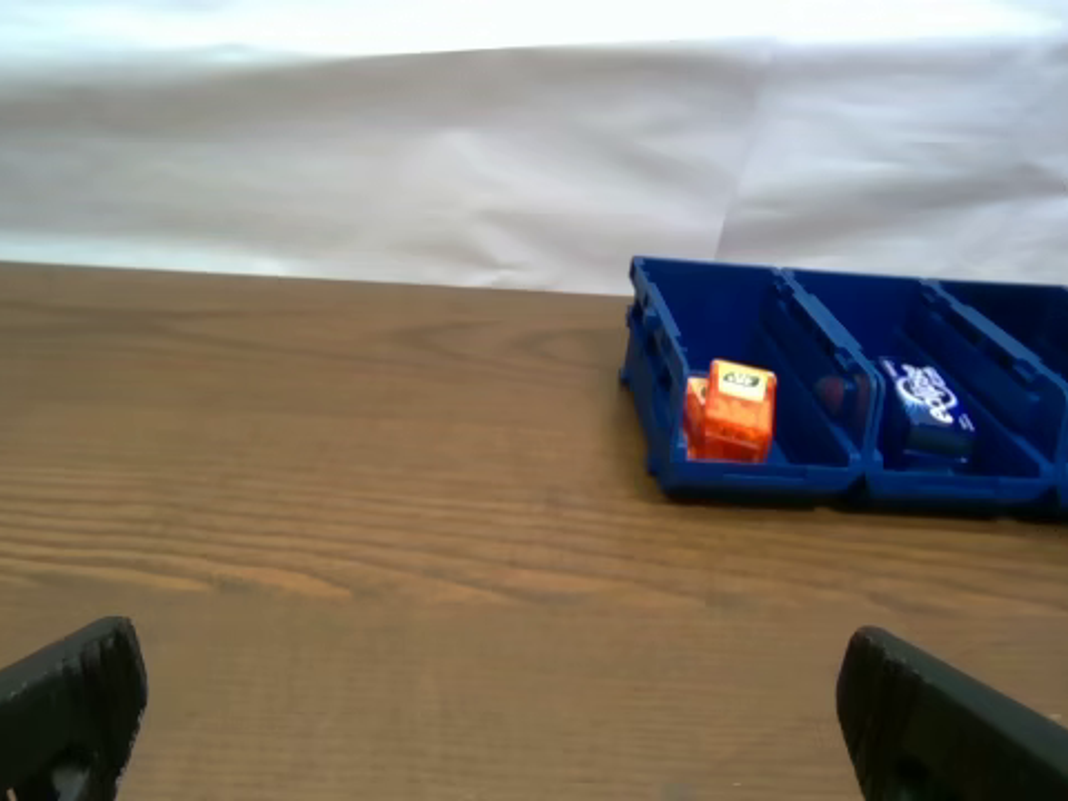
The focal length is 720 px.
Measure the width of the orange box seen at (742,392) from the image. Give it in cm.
Around 3.5 centimeters across.

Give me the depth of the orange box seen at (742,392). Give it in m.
About 0.399 meters from the camera.

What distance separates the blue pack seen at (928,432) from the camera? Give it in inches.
Approximately 15.3 inches.

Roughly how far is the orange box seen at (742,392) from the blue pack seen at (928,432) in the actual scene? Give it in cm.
Best guess: 10.1 centimeters.

